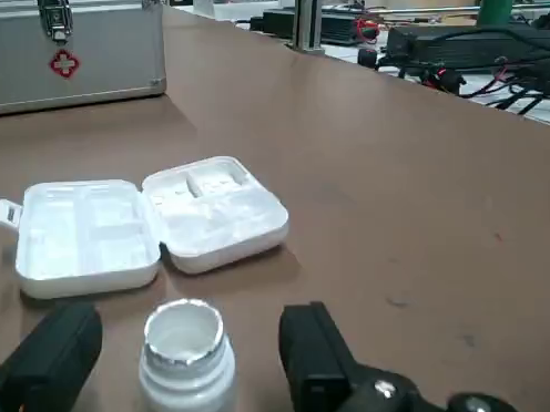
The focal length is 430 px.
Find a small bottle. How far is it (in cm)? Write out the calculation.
Pixel: (186, 364)
Edges: (140, 370), (234, 368)
Apparent span = sqrt((234 - 140)**2 + (370 - 368)**2) = 94 px
Real span ~ 3.1 cm
Distance = focal length * real span / apparent span = 430 * 3.1 / 94 = 14.2 cm
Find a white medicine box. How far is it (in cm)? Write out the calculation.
Pixel: (90, 235)
Edges: (17, 246), (283, 206)
Apparent span = sqrt((283 - 17)**2 + (246 - 206)**2) = 269 px
Real span ~ 15.3 cm
Distance = focal length * real span / apparent span = 430 * 15.3 / 269 = 24.5 cm
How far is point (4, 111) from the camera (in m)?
0.504
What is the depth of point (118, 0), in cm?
49.6
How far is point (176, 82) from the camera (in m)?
0.636
